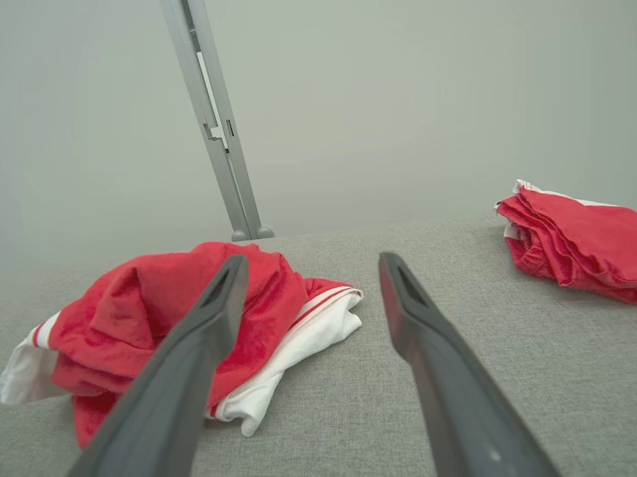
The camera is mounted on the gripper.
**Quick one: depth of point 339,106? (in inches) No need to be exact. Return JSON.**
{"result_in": 27}

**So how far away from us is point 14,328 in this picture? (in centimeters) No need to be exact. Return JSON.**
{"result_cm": 35}

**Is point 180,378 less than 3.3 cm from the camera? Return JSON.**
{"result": false}

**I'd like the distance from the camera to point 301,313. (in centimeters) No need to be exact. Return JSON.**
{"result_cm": 26}

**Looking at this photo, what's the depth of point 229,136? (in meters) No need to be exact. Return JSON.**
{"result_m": 0.71}

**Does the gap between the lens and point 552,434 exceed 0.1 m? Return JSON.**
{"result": true}

